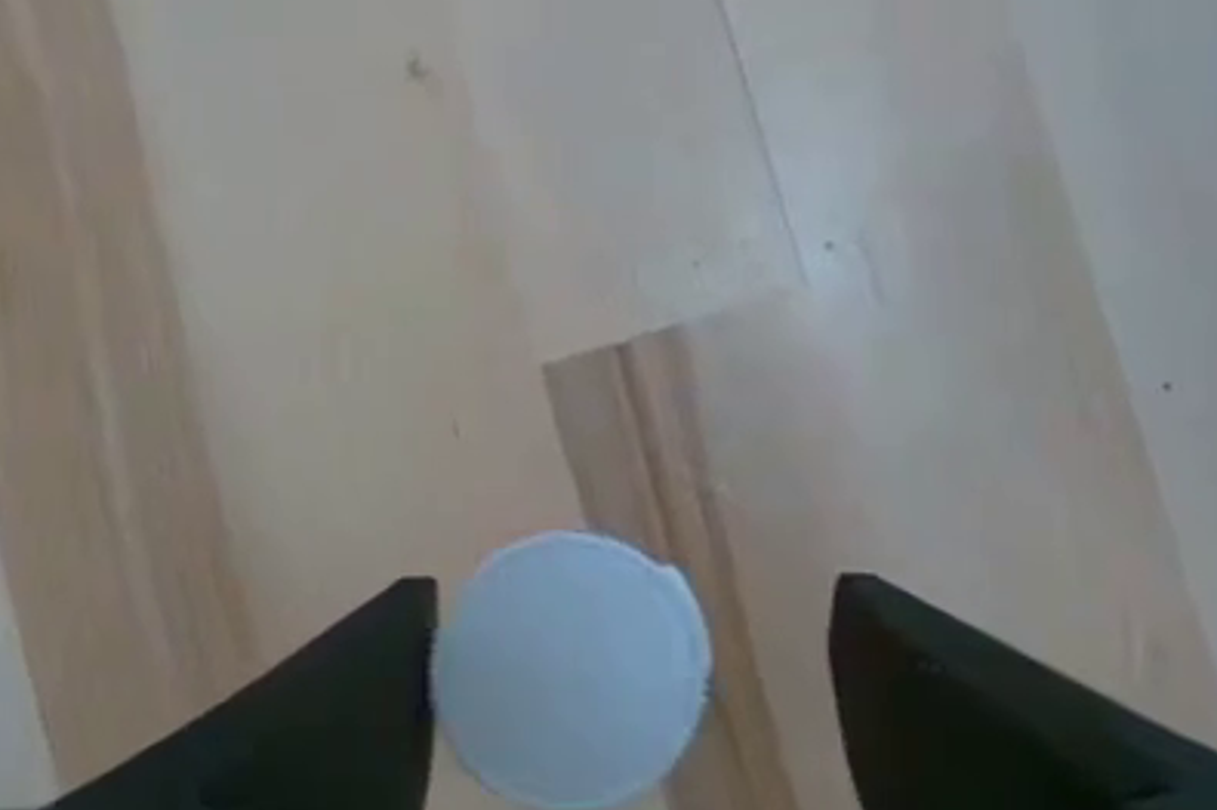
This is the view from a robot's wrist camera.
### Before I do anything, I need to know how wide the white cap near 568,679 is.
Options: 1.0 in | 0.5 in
1.0 in

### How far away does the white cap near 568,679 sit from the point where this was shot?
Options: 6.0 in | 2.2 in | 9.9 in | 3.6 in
3.6 in

